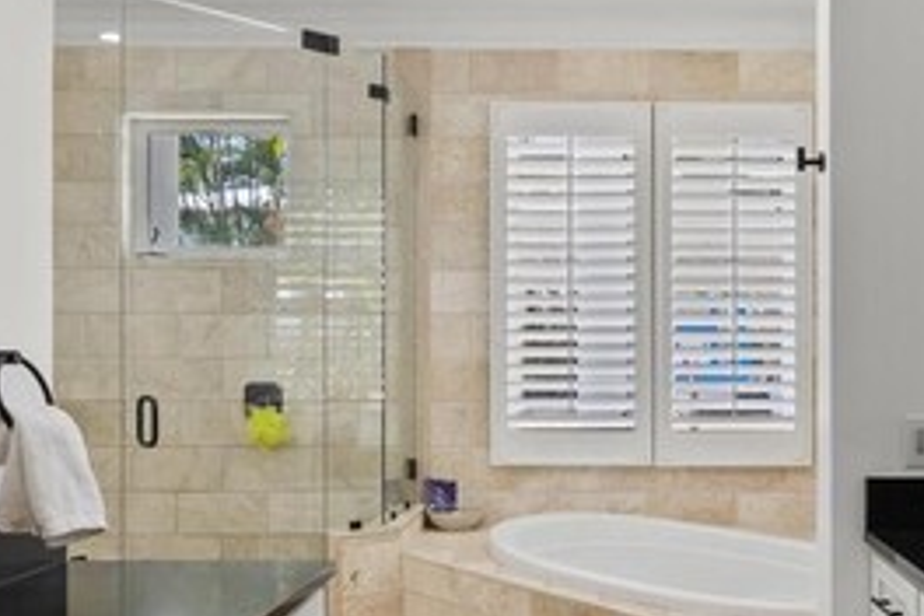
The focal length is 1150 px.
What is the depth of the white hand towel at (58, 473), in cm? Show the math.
Edges: (40, 404), (80, 538)
Physical size ≈ 22.7 cm
Size in the image = sqrt((80 - 40)^2 + (538 - 404)^2) = 140 px
Depth = focal length * physical size / size in the image = 1150 * 22.7 / 140 = 186.5 cm
